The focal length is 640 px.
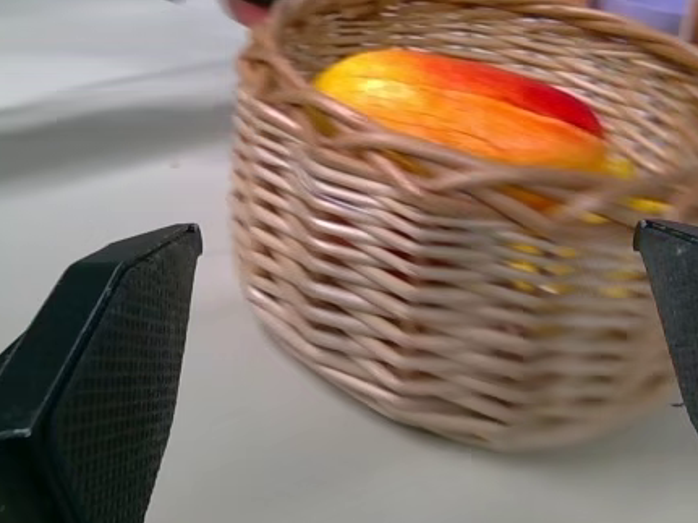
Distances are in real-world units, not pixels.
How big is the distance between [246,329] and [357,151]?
9.8 centimetres

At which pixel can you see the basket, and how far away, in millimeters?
(496, 269), 168 millimeters

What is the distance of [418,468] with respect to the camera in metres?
0.20

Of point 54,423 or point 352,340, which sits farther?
point 352,340

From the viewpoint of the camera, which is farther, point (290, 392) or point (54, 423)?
point (290, 392)

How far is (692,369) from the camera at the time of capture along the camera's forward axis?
86mm

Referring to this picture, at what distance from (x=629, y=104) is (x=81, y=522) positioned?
29.8 cm

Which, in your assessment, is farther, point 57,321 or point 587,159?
point 587,159

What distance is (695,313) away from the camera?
85 millimetres

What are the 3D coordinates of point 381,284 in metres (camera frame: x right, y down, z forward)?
(0.010, 0.006, 0.186)

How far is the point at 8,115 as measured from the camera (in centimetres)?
36.0

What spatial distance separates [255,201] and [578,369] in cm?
11.7

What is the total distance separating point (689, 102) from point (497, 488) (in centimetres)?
18.4

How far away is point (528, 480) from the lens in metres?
0.20

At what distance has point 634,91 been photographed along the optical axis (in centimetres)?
29.2

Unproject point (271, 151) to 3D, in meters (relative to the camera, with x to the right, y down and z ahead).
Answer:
(-0.024, -0.035, 0.200)

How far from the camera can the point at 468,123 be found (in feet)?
0.69

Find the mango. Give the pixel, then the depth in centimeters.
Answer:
(457,104), 21.3 centimeters

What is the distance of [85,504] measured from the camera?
0.06 meters
